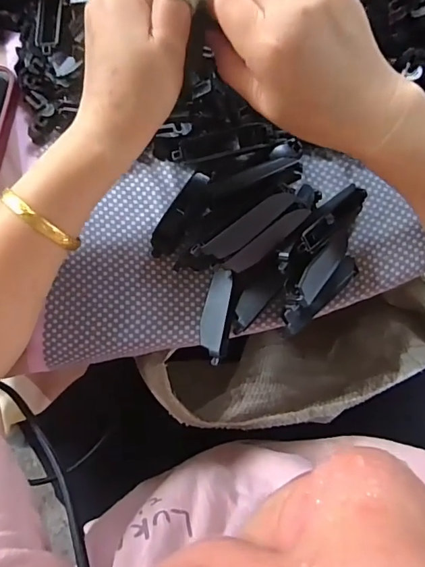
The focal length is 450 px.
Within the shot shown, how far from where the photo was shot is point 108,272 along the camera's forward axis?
0.329 m

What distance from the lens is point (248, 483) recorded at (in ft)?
1.156

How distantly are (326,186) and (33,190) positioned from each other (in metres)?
0.211

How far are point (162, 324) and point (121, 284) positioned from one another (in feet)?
0.137

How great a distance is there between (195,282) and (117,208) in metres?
0.082

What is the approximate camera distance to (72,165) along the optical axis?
251 mm

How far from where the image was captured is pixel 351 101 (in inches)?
9.31

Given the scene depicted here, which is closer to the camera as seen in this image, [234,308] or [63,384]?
[234,308]

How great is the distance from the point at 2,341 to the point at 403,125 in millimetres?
274

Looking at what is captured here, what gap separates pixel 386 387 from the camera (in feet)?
1.641

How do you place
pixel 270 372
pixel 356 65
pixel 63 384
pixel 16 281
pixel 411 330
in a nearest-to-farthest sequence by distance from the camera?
pixel 356 65, pixel 16 281, pixel 63 384, pixel 270 372, pixel 411 330

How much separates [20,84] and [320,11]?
23.4cm

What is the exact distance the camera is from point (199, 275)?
330 millimetres

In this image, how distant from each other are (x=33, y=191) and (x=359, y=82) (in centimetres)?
18.8

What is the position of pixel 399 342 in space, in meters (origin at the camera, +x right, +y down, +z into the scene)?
(0.244, 0.077, 0.581)

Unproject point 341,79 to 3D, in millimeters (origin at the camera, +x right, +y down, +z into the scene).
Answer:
(67, -105, 231)

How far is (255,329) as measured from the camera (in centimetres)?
32.8

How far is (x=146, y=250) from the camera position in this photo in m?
0.333

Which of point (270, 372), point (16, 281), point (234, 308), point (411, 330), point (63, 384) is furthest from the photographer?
point (411, 330)

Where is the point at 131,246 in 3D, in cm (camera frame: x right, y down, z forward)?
(-6.1, -2.8, 33.4)

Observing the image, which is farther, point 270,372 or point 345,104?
point 270,372

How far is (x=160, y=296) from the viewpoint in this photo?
32.7 centimetres

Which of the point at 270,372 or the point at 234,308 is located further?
the point at 270,372
